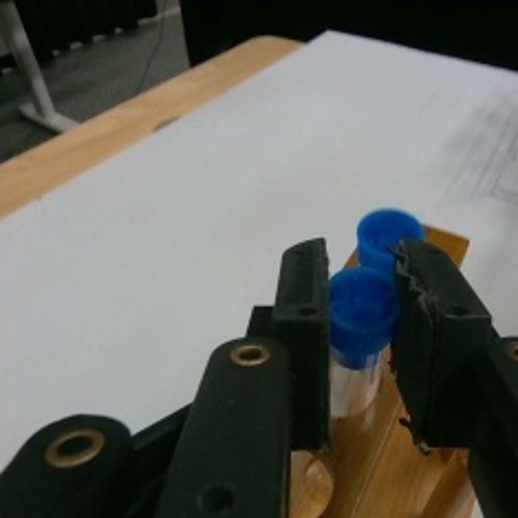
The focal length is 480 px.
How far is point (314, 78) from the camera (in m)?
0.476
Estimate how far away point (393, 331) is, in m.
0.091
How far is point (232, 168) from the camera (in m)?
0.357
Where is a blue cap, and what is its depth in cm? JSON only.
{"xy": [362, 292], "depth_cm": 9.4}
